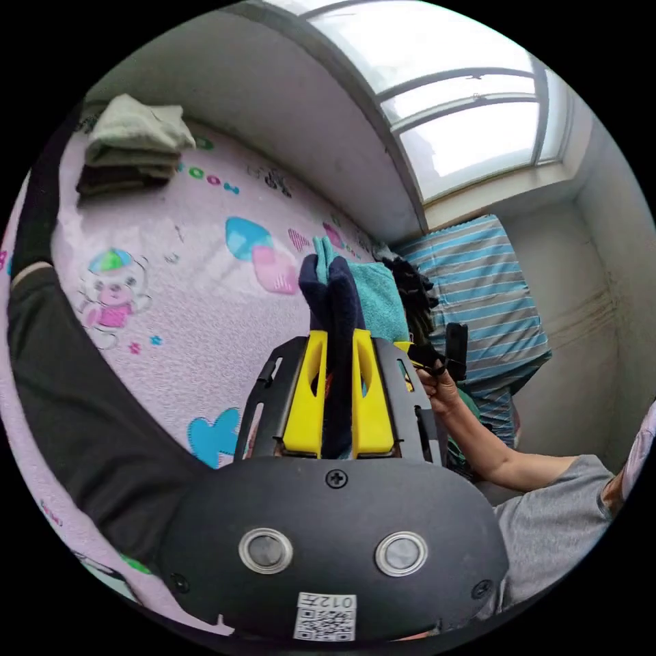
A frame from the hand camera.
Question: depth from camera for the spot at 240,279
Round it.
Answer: 0.38m

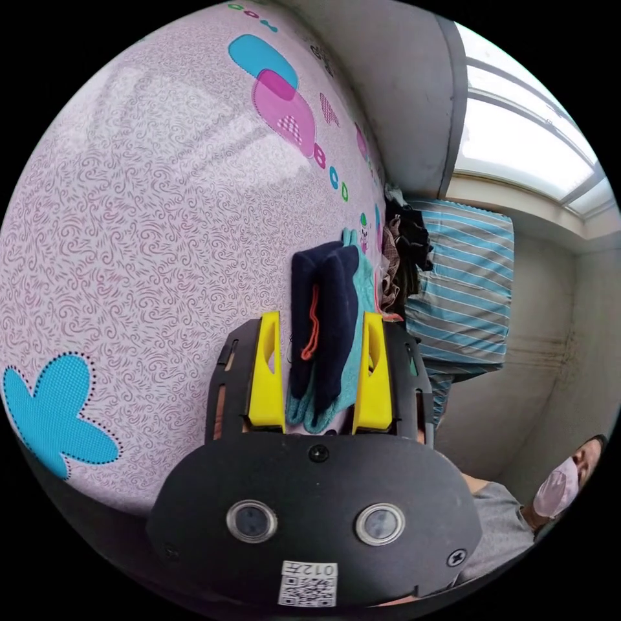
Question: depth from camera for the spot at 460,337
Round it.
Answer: 1.12m

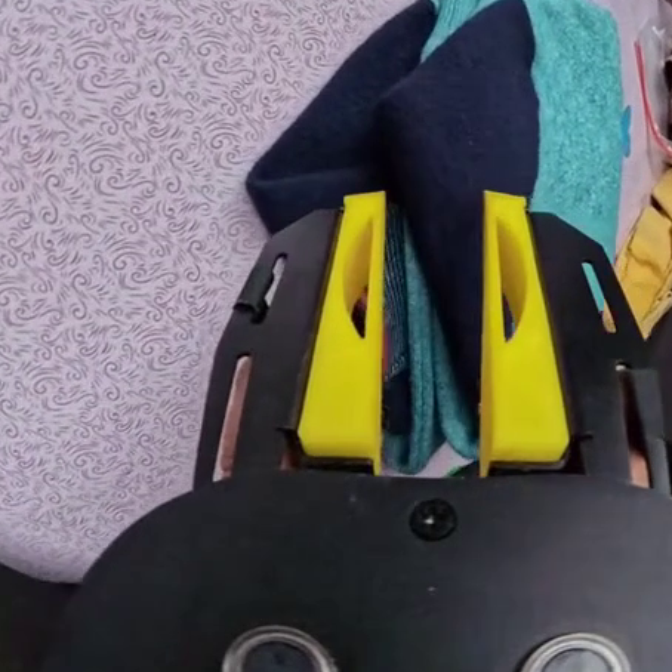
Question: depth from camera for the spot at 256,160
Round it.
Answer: 0.19m

